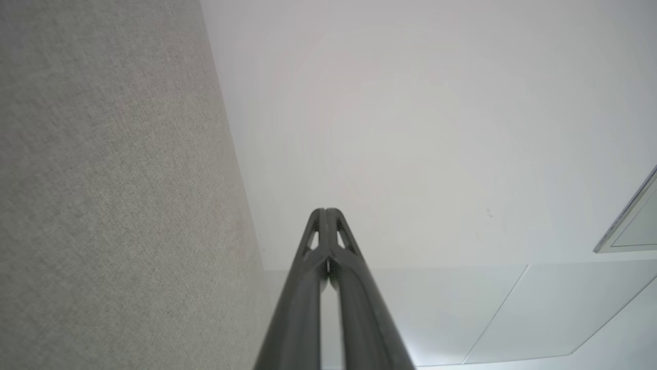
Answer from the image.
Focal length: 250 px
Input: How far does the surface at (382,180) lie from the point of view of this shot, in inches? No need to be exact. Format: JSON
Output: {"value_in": 24}
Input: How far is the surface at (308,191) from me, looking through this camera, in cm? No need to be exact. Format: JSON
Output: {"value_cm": 62}
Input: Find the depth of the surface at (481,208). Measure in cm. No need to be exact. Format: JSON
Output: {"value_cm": 62}
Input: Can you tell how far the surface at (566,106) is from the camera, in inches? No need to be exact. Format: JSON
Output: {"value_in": 19}
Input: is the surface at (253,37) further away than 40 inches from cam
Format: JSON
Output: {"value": false}
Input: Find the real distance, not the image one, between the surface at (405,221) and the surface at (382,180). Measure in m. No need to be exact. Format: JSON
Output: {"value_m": 0.15}
